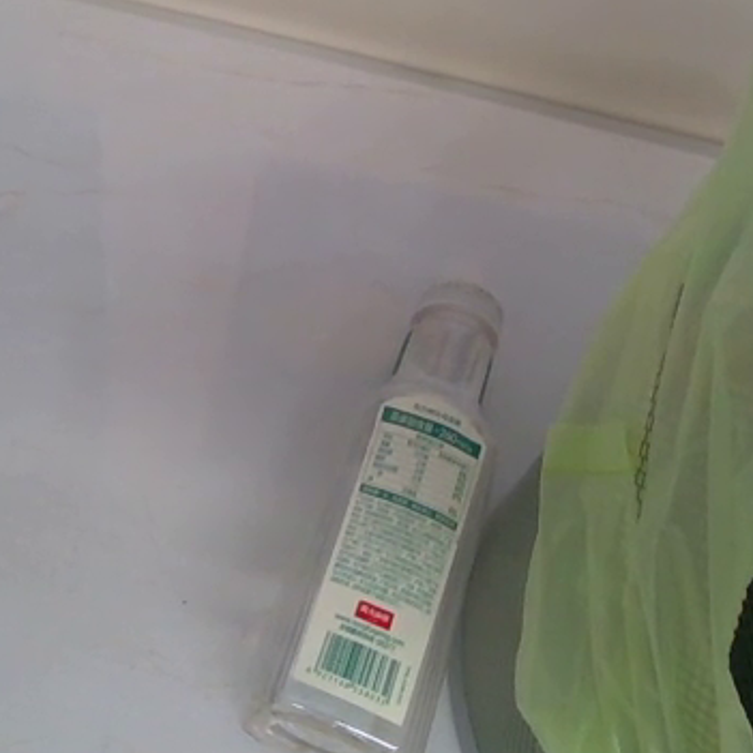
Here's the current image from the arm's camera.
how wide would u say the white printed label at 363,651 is About 39 millimeters.
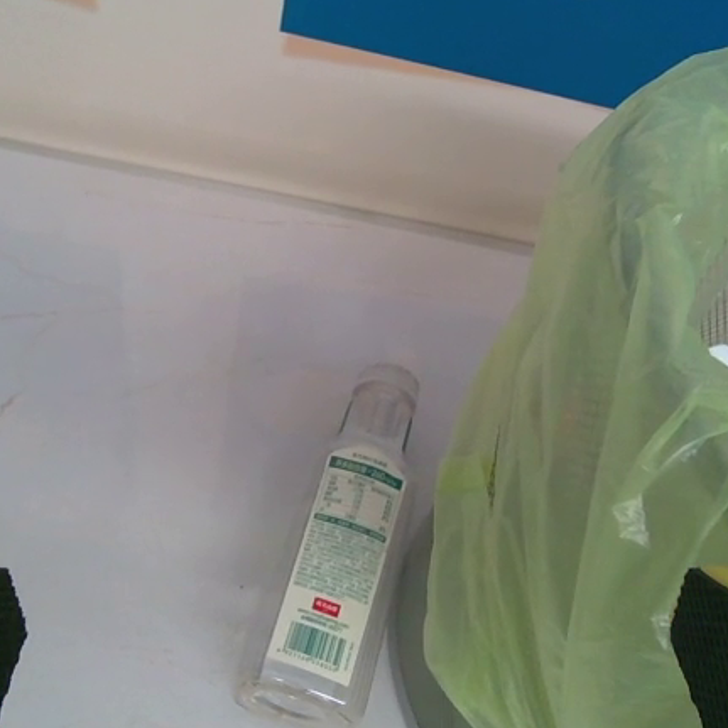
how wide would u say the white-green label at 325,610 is About 40 millimeters.
